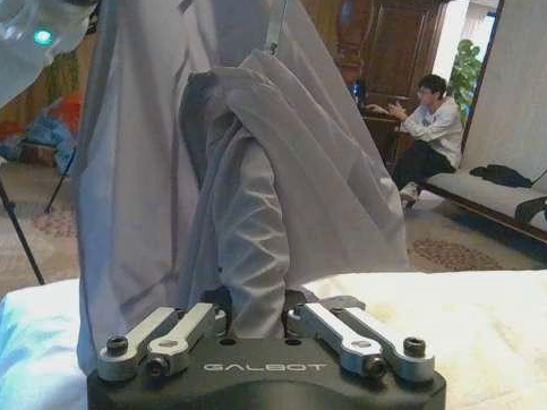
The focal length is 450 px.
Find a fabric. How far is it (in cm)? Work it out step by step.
Location: (438, 127)
Edges: (430, 144), (457, 108)
Size in pixels = sqrt((457 - 430)^2 + (144 - 108)^2) = 45 px
Real size: about 37.6 cm
Depth = focal length * real size / size in pixels = 450 * 37.6 / 45 = 376.0 cm
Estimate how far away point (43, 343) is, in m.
0.65
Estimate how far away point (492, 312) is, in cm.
88.9
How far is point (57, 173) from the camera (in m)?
3.82
